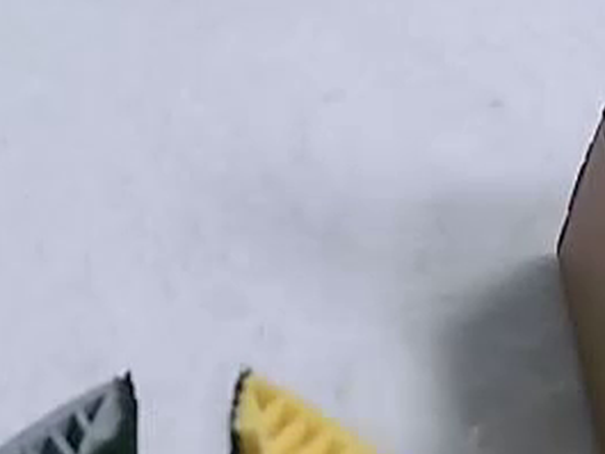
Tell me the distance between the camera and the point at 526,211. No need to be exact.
29 cm
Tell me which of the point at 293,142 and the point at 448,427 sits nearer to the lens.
the point at 448,427
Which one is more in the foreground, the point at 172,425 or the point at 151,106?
the point at 172,425
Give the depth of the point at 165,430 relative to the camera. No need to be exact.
25 cm
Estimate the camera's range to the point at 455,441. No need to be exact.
25 cm
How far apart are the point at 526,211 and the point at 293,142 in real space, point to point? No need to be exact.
7 cm
